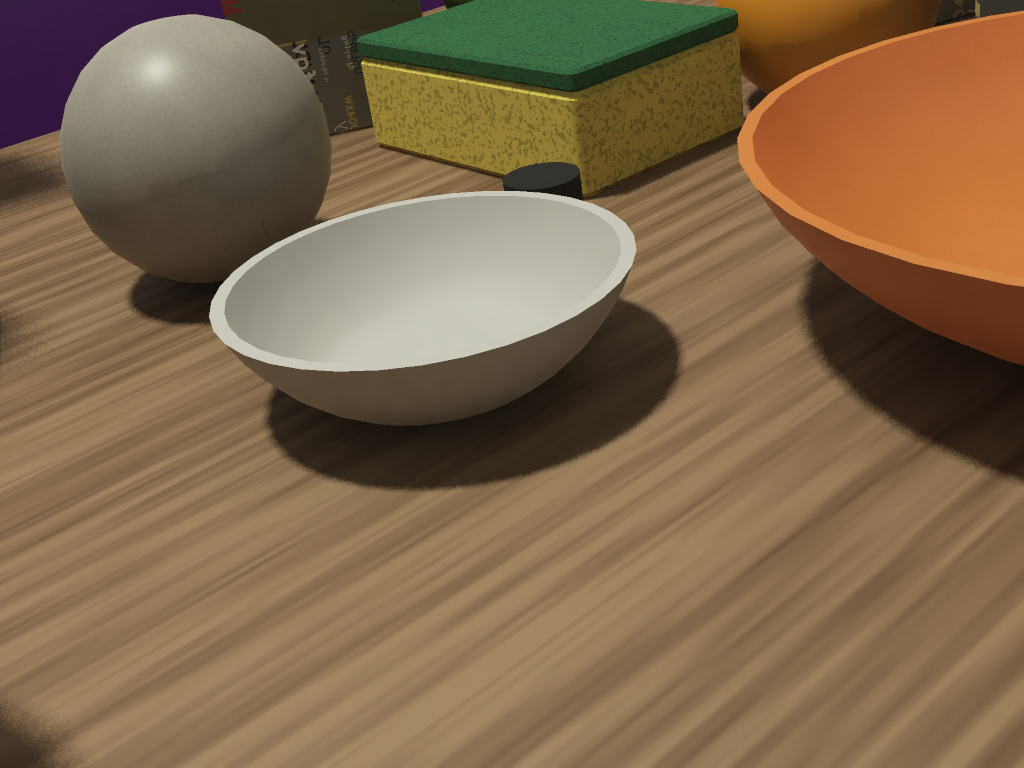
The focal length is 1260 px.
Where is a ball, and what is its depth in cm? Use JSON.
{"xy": [194, 147], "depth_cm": 28.9}
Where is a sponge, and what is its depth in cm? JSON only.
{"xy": [557, 85], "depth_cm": 33.5}
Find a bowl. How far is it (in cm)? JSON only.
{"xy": [427, 303], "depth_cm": 28.6}
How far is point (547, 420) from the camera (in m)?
0.244
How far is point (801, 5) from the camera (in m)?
0.354
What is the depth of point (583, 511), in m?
0.215
